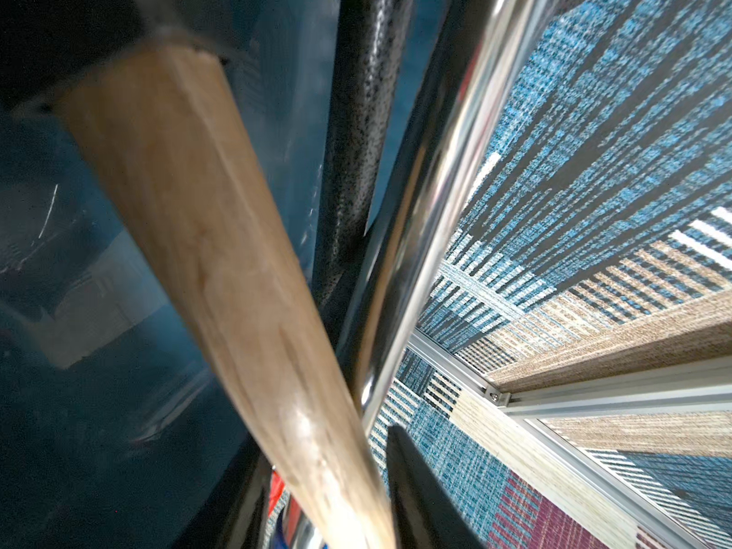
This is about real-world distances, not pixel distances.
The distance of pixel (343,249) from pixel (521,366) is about 52.1 cm.
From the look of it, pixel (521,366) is 54.5 cm from the camera.
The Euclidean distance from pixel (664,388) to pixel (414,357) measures 38.0 cm.
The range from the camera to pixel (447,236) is 9.2 cm.
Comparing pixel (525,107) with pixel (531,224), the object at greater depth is pixel (531,224).
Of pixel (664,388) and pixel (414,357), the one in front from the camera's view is pixel (664,388).
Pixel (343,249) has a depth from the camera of 12.3 cm.
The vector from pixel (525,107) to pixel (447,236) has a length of 24.0 cm.
